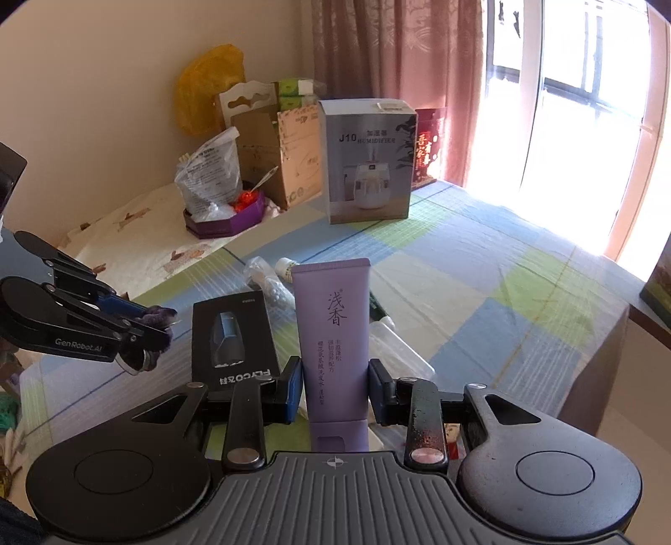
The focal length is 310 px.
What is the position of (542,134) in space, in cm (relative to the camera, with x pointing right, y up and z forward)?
(93.1, 70.0, 105.3)

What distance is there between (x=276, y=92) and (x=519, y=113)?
1.107 meters

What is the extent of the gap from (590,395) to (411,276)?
0.826 feet

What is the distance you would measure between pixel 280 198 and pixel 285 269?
0.833 metres

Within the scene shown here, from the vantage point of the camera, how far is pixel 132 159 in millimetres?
1178

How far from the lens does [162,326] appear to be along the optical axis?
0.742 feet

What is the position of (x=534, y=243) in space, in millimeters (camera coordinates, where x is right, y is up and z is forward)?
(319, 74, 424)

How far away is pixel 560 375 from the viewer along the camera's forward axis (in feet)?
0.832

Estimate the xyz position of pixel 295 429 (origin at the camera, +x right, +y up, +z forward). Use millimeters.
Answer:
(-32, -113, 239)

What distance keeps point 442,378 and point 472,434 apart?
0.210m

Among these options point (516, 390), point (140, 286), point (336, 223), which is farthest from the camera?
point (140, 286)

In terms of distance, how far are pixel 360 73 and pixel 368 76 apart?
0.230ft

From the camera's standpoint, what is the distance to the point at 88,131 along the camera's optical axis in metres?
0.952

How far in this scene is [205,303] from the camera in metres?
0.294

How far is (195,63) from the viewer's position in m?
1.025

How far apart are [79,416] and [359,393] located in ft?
1.004

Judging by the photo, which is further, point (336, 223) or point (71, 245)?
point (71, 245)

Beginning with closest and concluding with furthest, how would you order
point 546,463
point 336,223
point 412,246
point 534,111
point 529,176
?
point 546,463
point 412,246
point 336,223
point 534,111
point 529,176

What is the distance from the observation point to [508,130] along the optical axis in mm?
1132

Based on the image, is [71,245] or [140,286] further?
[71,245]

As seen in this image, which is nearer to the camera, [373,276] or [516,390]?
[516,390]

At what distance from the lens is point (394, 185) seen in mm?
433

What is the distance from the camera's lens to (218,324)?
0.896ft
